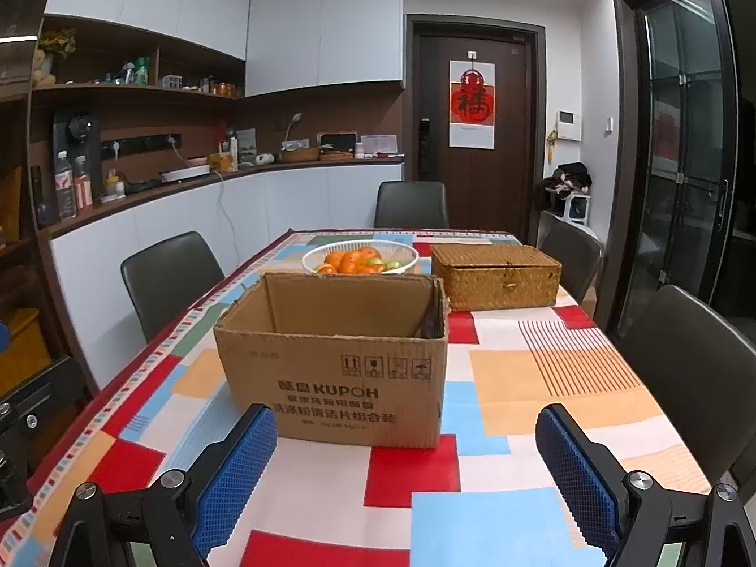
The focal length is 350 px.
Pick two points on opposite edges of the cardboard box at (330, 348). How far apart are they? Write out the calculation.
True size: about 20.6 cm
Edge pixels: (329, 443), (332, 273)
Size in the image = sqrt((332 - 329)^2 + (443 - 273)^2) = 170 px
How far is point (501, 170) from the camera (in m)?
2.391
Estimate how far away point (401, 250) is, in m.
0.836
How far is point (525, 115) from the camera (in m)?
2.196
